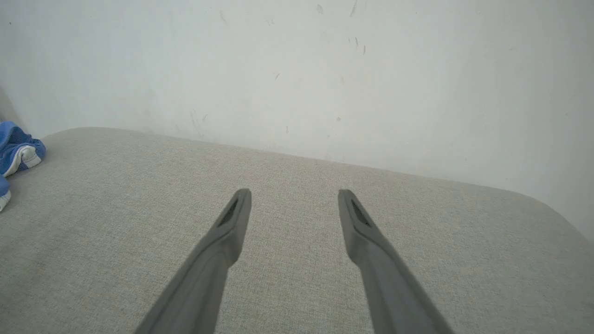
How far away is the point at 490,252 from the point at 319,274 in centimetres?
22.8

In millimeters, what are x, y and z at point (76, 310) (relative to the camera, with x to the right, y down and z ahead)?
(-196, 129, 193)

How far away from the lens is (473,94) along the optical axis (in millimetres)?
456

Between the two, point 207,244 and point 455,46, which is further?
point 455,46

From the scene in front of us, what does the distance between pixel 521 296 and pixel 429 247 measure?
10.0 centimetres

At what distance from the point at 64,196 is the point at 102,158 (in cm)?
10.8

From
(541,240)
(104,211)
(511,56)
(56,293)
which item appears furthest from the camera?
(511,56)

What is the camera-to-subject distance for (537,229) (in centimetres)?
33.6

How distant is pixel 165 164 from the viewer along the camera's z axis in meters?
0.385

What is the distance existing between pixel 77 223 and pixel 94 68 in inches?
21.54

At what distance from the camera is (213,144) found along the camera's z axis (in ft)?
1.577

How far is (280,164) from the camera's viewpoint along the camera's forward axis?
1.388ft

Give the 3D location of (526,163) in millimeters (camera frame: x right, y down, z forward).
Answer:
(537, -5, 511)

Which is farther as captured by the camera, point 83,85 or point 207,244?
point 83,85

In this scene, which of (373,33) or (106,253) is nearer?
(106,253)

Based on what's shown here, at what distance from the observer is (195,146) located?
18.41 inches

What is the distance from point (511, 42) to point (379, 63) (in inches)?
9.17

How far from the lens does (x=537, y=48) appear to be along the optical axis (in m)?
0.392

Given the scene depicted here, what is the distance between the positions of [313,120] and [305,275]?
0.394 meters

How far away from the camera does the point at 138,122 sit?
666 mm

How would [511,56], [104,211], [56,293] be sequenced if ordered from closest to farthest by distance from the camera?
[56,293] → [104,211] → [511,56]

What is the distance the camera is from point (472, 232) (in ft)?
1.021

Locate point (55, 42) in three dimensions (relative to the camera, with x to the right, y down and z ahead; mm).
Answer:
(-642, -331, 574)
